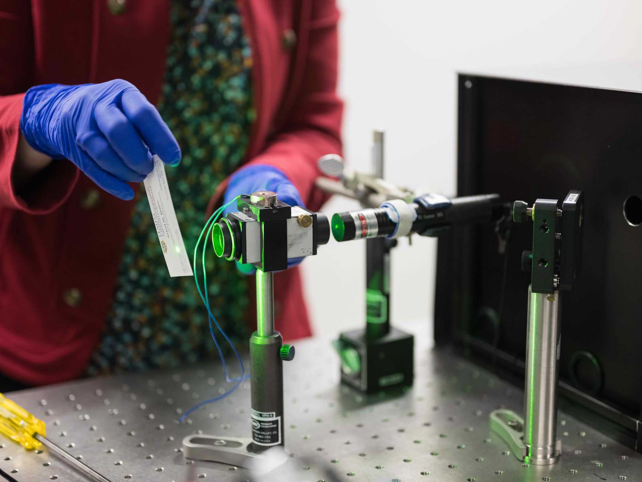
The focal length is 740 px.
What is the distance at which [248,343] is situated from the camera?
1.32 meters

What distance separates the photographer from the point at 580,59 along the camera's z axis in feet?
6.12

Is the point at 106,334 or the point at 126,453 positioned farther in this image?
the point at 106,334

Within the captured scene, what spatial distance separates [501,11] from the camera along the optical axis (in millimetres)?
2143

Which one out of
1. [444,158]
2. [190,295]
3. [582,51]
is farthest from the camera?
[444,158]

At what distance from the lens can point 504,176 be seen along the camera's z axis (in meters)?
1.09

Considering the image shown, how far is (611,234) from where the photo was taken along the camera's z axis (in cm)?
92

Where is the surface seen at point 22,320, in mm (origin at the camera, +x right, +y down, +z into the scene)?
(-473, 126, 1163)

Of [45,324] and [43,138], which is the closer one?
[43,138]

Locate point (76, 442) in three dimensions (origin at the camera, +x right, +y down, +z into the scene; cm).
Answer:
(-30, 25, 92)

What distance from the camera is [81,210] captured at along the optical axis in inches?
45.2

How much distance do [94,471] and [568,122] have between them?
2.38 feet

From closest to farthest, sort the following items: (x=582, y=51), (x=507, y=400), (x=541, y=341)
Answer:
(x=541, y=341)
(x=507, y=400)
(x=582, y=51)

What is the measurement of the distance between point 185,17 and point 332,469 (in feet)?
2.41

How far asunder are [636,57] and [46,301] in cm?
126

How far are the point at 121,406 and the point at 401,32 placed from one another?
1.67 m

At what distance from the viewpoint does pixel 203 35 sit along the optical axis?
1180 millimetres

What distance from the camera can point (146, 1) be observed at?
1.09 metres

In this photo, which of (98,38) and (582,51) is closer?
(98,38)

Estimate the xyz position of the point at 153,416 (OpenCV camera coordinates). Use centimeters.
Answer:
(-23, 24, 99)

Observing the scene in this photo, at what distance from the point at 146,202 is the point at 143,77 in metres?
0.19

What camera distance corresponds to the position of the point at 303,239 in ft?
2.59

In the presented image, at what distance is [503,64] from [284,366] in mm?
1394
